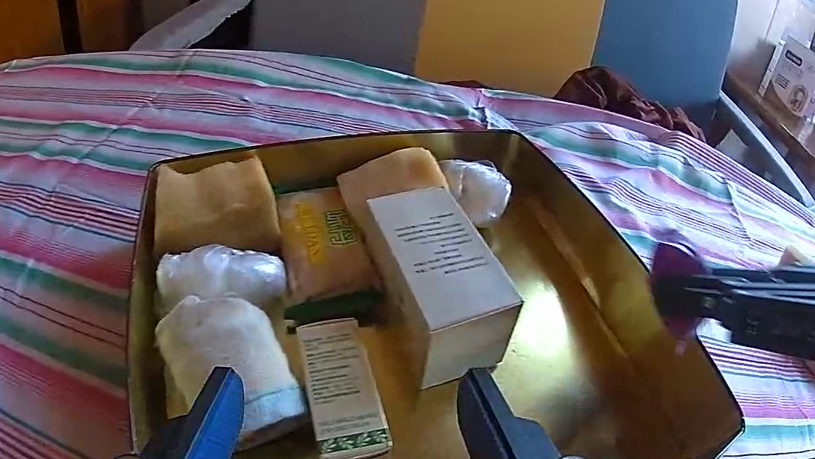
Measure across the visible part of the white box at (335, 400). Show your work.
Physical span ≈ 3.1 cm
Endpoints: (309, 405), (379, 393)
Span in the image = √((379 - 309)² + (405 - 393)²) = 71 px
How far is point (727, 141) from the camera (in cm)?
108.7
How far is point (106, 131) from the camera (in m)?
0.405
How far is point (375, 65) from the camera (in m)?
0.958
